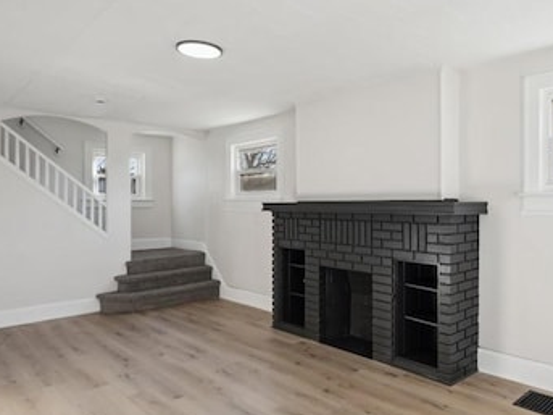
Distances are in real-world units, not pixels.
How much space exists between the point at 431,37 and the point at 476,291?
1.98 meters

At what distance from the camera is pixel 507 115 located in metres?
3.06

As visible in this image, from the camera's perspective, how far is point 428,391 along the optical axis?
297 cm

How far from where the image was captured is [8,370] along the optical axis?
4083 mm

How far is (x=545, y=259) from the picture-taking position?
9.25ft

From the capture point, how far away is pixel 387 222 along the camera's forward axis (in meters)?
3.57

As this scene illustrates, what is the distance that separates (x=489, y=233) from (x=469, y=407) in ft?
4.32

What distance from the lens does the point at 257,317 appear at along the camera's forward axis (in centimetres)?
539

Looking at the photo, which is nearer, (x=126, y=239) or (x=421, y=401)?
(x=421, y=401)

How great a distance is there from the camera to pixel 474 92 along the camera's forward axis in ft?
10.7

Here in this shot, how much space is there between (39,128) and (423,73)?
5948 mm

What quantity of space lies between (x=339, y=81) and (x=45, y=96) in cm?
306

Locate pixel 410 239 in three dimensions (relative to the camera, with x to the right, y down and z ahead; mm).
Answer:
(1108, 265, 3374)

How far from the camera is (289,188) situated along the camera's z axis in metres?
5.41

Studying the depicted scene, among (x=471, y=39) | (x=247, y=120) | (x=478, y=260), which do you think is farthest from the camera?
(x=247, y=120)

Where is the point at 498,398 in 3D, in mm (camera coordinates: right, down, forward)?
(1564, 1342, 2754)

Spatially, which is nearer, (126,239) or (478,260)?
(478,260)

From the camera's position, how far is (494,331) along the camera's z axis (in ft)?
10.3

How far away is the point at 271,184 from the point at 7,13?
337cm

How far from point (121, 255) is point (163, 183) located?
2245mm

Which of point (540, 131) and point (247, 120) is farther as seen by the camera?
point (247, 120)

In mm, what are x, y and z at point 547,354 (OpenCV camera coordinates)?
(1982, 1080, 2807)

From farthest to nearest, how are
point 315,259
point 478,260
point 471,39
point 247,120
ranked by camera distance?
point 247,120, point 315,259, point 478,260, point 471,39
